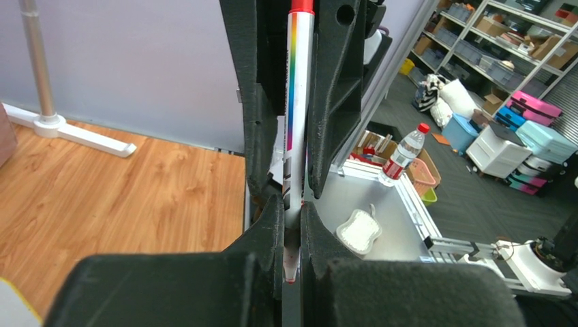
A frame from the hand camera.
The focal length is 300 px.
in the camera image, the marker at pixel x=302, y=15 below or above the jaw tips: above
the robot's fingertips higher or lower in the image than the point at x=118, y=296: higher
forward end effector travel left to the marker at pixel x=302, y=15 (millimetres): 44
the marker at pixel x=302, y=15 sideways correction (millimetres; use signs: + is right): 3
